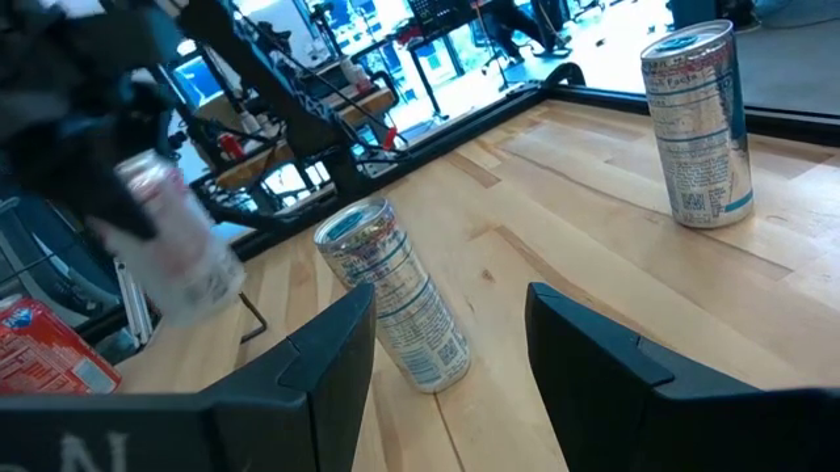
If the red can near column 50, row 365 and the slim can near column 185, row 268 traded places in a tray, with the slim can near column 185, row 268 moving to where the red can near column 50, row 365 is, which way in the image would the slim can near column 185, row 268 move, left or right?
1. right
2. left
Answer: 2
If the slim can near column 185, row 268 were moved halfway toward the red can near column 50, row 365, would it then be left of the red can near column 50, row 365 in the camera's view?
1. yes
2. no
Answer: 2
